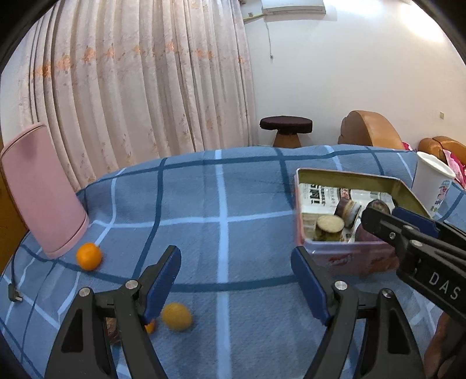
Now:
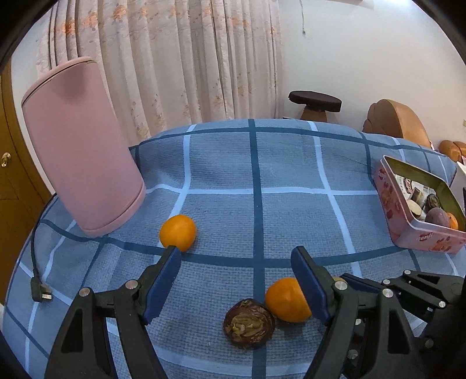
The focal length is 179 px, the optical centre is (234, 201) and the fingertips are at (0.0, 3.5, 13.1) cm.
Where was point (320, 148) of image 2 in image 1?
[222, 176]
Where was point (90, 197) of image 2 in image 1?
[46, 228]
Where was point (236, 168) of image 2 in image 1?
[144, 204]
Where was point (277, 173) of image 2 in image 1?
[176, 206]
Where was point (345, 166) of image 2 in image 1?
[252, 189]
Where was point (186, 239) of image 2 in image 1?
[91, 261]
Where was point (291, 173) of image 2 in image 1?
[189, 204]
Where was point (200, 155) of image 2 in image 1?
[121, 195]
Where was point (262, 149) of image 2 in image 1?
[167, 185]
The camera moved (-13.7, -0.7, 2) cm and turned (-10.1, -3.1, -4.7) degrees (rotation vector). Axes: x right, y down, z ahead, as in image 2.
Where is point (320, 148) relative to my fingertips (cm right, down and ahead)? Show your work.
Same point in image 1: (222, 176)
Lens distortion: too large to triangulate
Estimated depth ≈ 25.6 cm
Right of the camera ≈ 13.7 cm
Down from the camera ≈ -8.4 cm
Offset = (right, down, depth) - fingertips = (13.7, -8.4, 25.6) - (0.0, 3.5, 13.1) = (13.7, -11.9, 12.5) cm
Between the fingers? no
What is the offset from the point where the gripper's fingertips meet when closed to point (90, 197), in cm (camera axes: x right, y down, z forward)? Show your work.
Same point in image 1: (46, 228)
Lens distortion: too large to triangulate
Estimated depth ≈ 17.0 cm
Right of the camera ≈ -18.0 cm
Down from the camera ≈ -0.5 cm
Offset = (right, down, depth) - fingertips = (-18.0, -0.5, 17.0) - (0.0, 3.5, 13.1) = (-18.0, -4.0, 3.9) cm
Between the fingers? no
